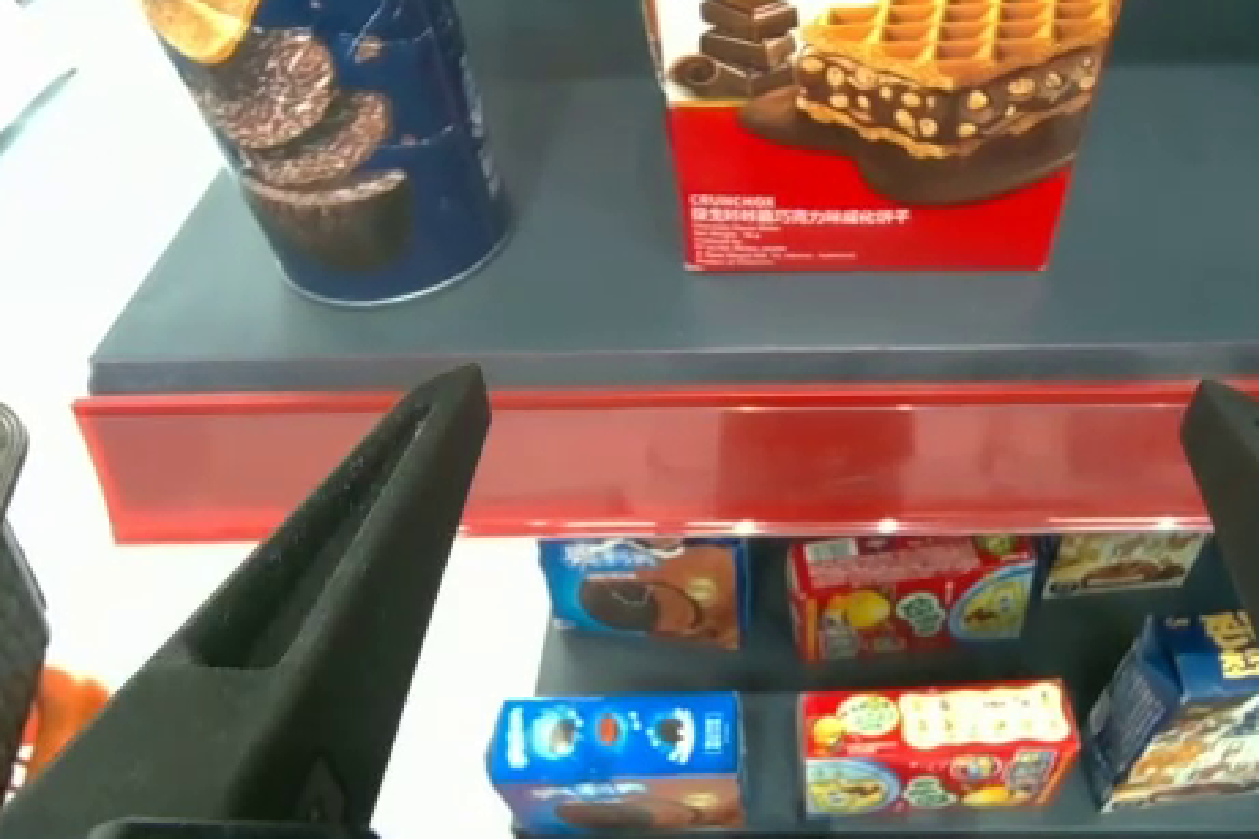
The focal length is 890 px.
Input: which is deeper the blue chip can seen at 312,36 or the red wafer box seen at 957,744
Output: The red wafer box
